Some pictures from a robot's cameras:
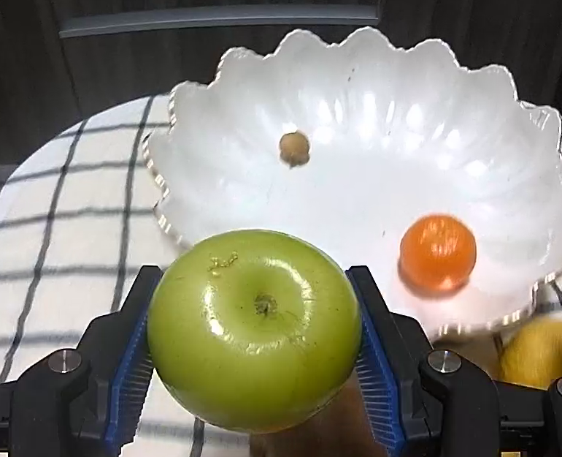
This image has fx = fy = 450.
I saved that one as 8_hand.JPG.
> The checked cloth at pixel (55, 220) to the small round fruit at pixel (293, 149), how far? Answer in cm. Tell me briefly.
About 18.9 centimeters.
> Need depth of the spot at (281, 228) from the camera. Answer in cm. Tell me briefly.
Approximately 30.1 centimeters.
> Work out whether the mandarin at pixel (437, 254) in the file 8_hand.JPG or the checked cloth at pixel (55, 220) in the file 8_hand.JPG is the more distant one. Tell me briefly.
The checked cloth sits farther back.
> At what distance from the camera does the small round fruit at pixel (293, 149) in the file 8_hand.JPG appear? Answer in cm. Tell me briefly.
Approximately 33.2 centimeters.
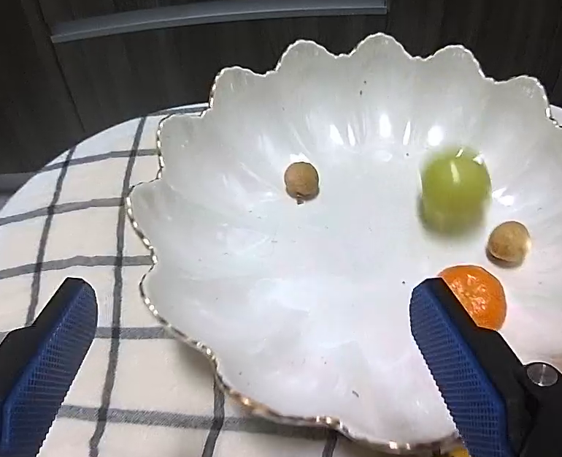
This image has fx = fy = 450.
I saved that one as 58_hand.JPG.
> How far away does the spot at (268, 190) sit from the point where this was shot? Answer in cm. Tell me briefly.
It's about 30.7 centimeters away.
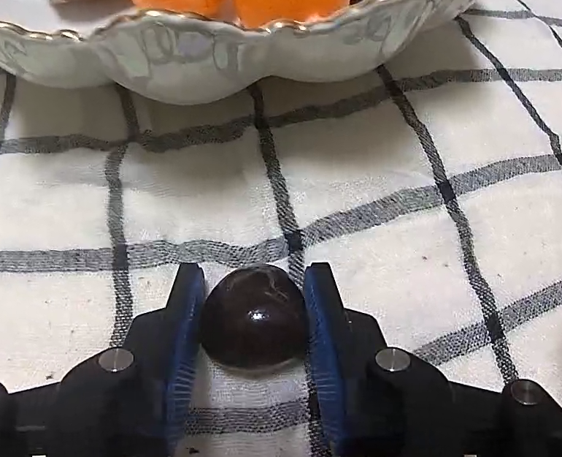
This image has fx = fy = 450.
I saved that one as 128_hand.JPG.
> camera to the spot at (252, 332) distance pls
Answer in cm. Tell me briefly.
Roughly 10.7 centimeters.
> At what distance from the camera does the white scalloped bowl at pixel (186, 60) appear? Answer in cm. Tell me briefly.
It's 10.7 centimeters away.
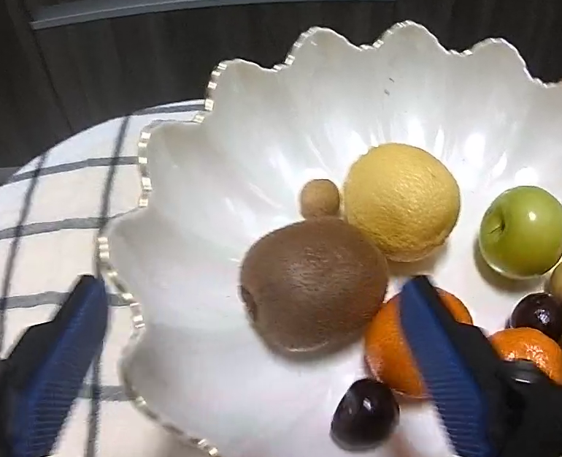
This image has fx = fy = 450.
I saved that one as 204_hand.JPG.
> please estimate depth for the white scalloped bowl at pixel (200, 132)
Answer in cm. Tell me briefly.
Somewhere near 22.9 centimeters.
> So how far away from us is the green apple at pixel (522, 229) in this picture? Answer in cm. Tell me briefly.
Estimated at 19.5 centimeters.
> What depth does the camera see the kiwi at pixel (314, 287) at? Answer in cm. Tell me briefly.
Roughly 17.6 centimeters.
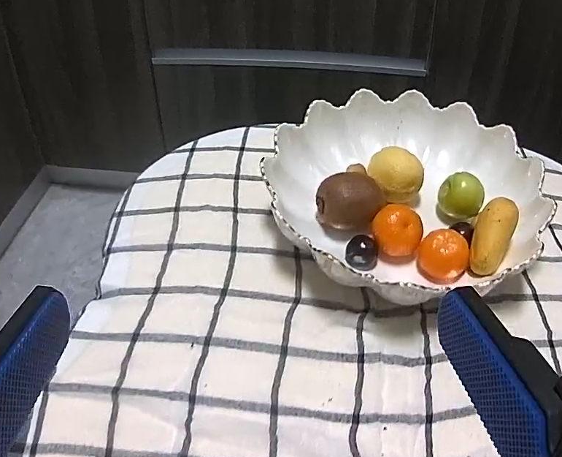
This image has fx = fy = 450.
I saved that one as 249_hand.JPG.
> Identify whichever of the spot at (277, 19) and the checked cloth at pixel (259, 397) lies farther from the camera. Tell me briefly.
the spot at (277, 19)
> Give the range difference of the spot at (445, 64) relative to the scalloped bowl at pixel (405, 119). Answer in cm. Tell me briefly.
I'd say 33.3 centimeters.
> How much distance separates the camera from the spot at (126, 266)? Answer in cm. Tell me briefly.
Somewhere near 40.6 centimeters.
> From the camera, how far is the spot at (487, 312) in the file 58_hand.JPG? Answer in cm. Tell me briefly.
20.6 centimeters, roughly.
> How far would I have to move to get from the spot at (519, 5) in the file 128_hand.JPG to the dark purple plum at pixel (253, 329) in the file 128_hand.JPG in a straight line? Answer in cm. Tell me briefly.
Just about 23.9 centimeters.
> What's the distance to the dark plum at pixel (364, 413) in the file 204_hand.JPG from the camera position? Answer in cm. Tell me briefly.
Roughly 16.0 centimeters.
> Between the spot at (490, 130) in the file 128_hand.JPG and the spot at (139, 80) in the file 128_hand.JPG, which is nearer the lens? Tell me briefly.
Closer: the spot at (139, 80) in the file 128_hand.JPG
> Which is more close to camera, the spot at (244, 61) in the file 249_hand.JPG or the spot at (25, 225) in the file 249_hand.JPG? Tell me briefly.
Looks like the spot at (244, 61) in the file 249_hand.JPG.
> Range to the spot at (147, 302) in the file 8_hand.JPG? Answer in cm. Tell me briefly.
Approximately 9.8 centimeters.
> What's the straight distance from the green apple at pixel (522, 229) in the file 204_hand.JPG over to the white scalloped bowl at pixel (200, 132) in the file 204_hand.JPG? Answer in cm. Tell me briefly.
It comes to 17.2 centimeters.
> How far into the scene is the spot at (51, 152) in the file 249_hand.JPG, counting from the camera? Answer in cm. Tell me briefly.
Close to 111.6 centimeters.
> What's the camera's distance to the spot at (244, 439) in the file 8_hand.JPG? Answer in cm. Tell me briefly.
The depth is 21.3 centimeters.
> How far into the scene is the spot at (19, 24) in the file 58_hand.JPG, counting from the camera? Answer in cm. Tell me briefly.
It's roughly 63.8 centimeters from the lens.
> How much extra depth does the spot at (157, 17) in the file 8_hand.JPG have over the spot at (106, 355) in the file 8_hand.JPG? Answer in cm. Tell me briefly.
Around 62.3 centimeters, I think.
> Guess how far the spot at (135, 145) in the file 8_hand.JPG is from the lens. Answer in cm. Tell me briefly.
36.9 centimeters from the camera.
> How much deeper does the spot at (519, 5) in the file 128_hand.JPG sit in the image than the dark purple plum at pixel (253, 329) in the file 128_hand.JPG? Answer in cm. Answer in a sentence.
The spot at (519, 5) in the file 128_hand.JPG sits 10.8 centimeters further back.
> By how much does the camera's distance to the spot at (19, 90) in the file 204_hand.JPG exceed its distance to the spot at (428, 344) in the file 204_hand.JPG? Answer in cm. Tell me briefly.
Depth difference is 59.7 centimeters.
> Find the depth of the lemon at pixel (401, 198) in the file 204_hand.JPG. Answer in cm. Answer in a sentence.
The camera is 19.7 centimeters from the lemon at pixel (401, 198) in the file 204_hand.JPG.
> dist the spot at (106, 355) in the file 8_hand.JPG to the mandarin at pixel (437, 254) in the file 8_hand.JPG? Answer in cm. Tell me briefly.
It comes to 20.2 centimeters.
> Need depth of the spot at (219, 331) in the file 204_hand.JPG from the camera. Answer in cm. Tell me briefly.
It's roughly 20.2 centimeters from the lens.
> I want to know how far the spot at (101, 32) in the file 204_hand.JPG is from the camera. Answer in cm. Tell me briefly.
I'd estimate 62.3 centimeters.
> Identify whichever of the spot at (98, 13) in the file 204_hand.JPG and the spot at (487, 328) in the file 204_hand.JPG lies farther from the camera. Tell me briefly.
The spot at (98, 13) in the file 204_hand.JPG is deeper.
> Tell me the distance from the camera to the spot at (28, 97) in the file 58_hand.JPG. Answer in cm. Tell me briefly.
Its depth is about 76.4 centimeters.
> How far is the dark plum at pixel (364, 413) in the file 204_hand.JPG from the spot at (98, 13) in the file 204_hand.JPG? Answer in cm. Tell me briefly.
Just about 66.8 centimeters.
